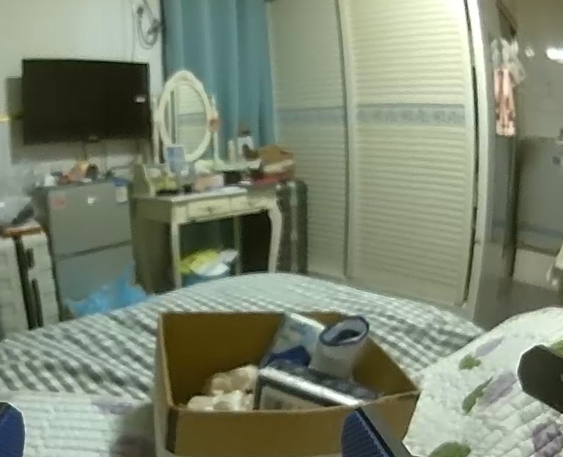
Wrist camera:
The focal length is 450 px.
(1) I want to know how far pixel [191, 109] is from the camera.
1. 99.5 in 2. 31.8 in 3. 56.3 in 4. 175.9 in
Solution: 1
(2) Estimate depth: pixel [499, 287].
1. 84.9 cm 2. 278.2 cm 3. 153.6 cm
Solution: 2
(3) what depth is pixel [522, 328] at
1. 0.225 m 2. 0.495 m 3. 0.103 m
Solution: 2
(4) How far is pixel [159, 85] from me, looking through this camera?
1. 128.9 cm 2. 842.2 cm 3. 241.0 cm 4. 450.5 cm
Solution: 3
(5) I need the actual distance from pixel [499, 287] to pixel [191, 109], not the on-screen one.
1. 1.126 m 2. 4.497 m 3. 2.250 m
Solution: 3
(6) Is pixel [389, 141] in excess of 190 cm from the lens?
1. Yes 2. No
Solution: 1
